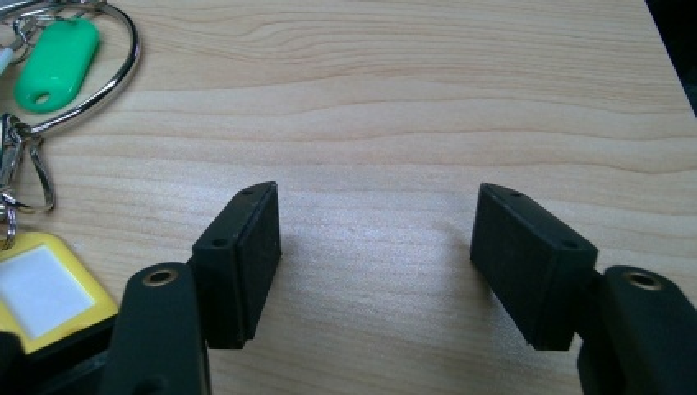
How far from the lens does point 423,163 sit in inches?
4.88

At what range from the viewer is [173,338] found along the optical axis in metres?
0.051

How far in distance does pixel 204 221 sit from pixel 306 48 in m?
0.085

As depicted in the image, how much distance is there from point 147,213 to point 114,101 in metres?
0.054

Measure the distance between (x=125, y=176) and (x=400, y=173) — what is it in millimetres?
93

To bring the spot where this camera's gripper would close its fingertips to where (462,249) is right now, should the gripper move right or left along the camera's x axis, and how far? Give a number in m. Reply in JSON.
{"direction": "right", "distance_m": 0.027}

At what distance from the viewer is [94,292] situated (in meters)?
0.099

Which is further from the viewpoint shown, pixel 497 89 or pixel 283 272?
pixel 497 89

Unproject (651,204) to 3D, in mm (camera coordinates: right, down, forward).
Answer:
(101, 3, 118)

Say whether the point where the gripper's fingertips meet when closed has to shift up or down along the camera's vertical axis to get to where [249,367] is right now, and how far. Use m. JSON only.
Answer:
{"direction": "down", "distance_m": 0.038}

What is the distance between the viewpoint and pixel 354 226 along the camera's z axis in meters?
0.113

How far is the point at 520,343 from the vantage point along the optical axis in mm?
98

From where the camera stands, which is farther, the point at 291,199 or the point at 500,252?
the point at 291,199

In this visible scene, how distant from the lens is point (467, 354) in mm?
96

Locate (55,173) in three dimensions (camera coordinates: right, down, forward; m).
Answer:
(-0.099, -0.008, 0.120)

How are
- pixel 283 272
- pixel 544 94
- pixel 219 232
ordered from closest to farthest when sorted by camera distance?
1. pixel 219 232
2. pixel 283 272
3. pixel 544 94

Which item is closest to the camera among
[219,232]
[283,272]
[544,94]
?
[219,232]

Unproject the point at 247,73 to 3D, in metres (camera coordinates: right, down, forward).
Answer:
(-0.041, -0.050, 0.144)

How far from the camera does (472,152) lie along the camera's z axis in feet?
0.415

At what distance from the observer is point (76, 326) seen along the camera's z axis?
92 mm

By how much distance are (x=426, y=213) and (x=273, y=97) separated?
73mm

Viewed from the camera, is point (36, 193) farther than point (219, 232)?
Yes

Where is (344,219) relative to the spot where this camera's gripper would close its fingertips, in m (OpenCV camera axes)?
(-0.010, 0.001, 0.002)

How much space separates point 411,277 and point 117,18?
0.170 meters

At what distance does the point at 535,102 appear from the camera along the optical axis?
13.8 centimetres

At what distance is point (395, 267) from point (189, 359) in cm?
6.9

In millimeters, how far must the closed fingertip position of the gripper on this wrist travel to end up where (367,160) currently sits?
23
